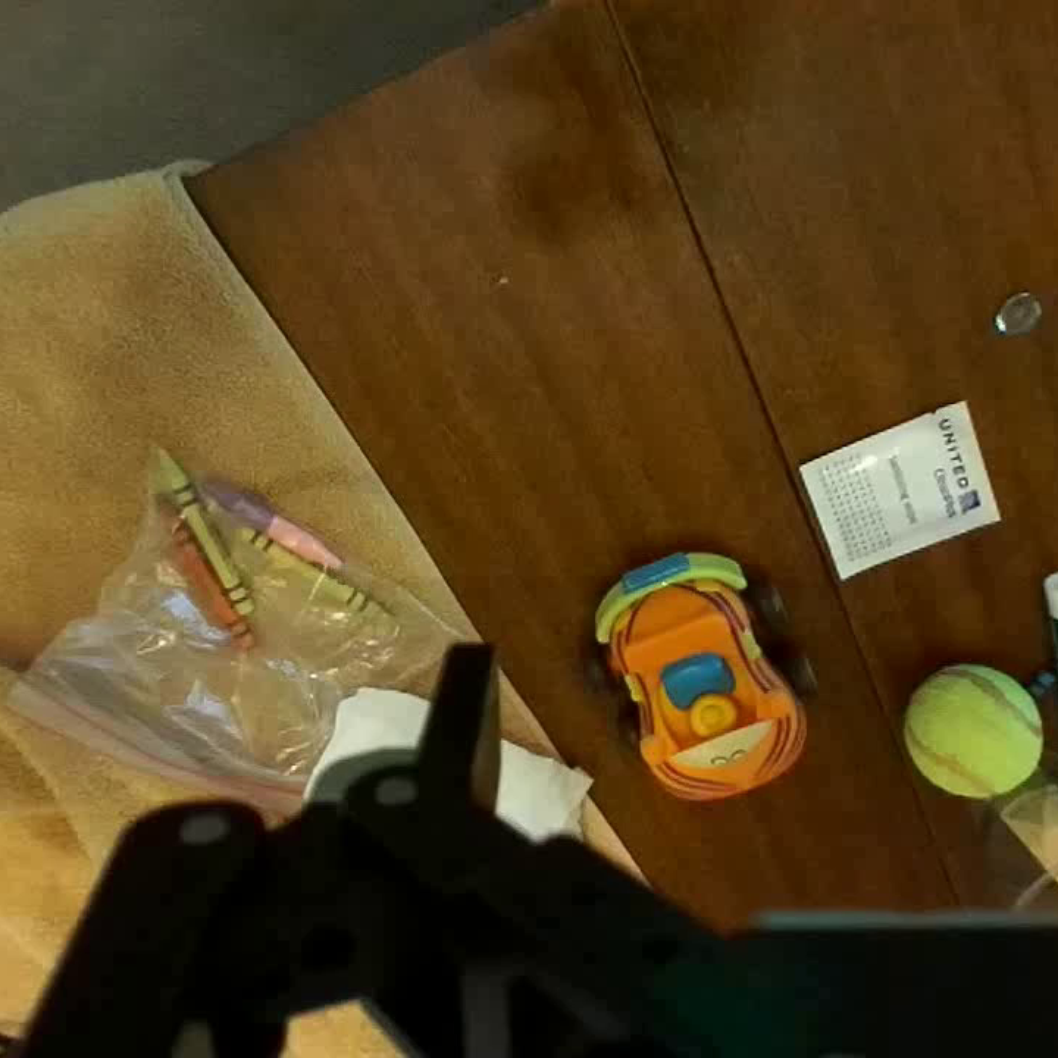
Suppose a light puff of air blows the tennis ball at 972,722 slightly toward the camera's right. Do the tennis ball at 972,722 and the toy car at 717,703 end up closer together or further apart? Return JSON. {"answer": "further apart"}
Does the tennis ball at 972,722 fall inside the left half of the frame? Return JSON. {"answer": "no"}
